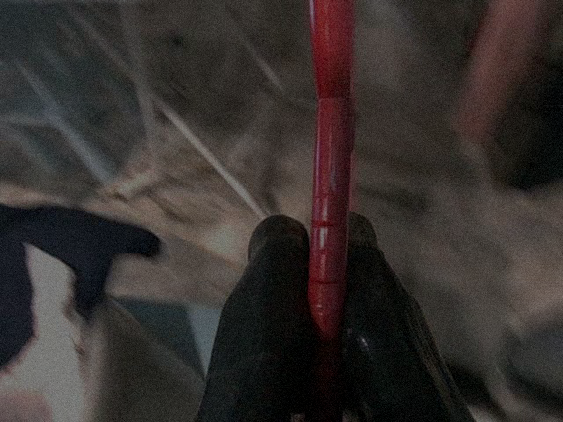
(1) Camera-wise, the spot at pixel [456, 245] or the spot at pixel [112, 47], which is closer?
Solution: the spot at pixel [112, 47]
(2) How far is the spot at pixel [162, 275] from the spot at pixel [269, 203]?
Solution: 0.342 m
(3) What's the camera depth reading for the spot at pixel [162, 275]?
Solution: 0.929 m
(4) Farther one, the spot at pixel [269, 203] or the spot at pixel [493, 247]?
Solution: the spot at pixel [269, 203]
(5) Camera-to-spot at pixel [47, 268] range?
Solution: 0.277 m
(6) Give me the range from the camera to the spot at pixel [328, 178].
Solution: 0.062 m
